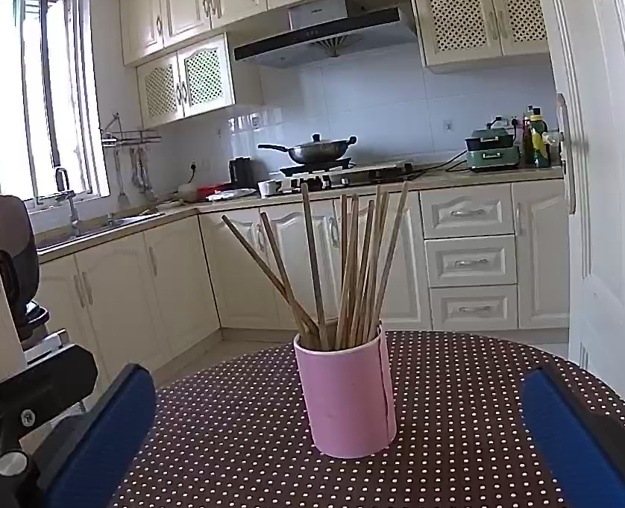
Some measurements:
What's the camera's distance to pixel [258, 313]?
231.2 cm.

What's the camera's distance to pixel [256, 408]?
45.9 cm.

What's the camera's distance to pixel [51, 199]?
205.4 cm.

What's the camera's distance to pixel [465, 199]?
174.1 cm.

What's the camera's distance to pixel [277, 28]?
220.6 cm.

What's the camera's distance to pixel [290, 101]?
244.5 cm.

